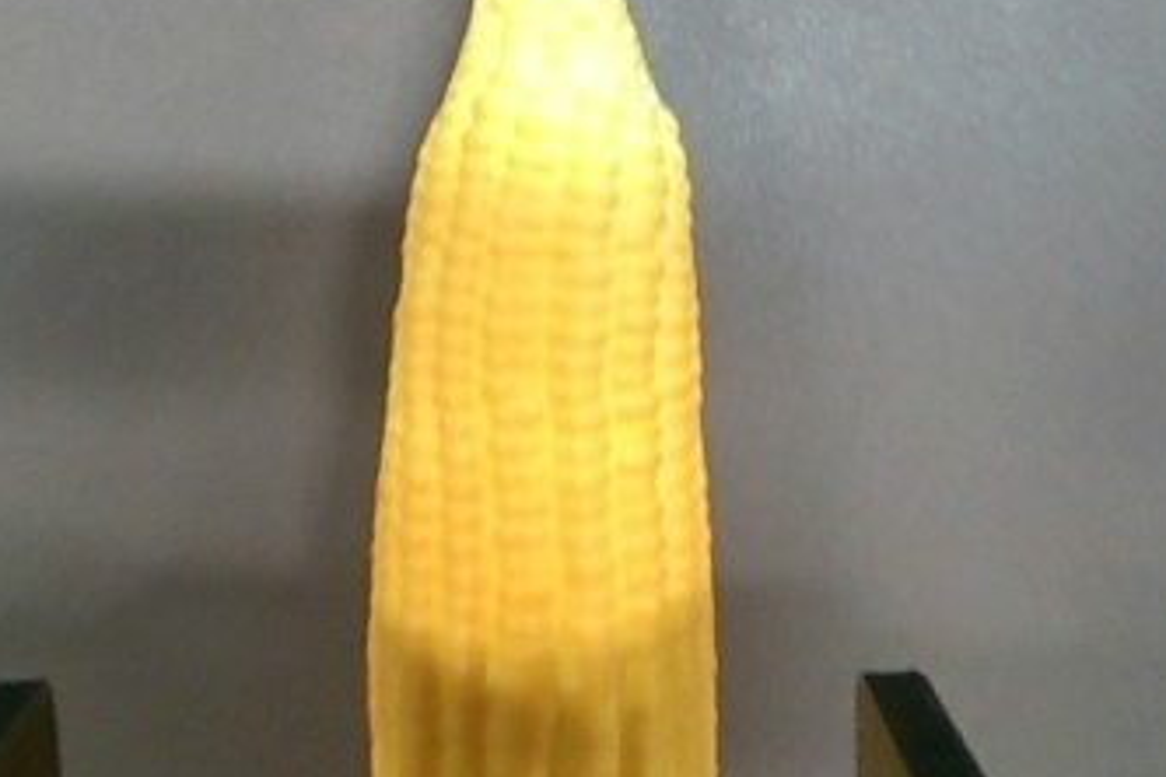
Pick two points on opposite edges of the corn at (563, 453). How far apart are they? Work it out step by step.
Real size ≈ 4.1 cm
Edge pixels: (383, 453), (702, 453)
Apparent size = 702 − 383 = 319 px
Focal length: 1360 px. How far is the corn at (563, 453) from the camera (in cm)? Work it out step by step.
Distance from the camera = focal length × real size ÷ apparent size = 1360 × 4.1 ÷ 319 = 17.5 cm
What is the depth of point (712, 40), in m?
0.200
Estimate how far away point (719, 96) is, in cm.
20.1
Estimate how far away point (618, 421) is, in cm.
16.9
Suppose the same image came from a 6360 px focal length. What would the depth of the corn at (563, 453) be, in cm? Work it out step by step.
Distance from the camera = focal length × real size ÷ apparent size = 6360 × 4.1 ÷ 319 = 81.7 cm
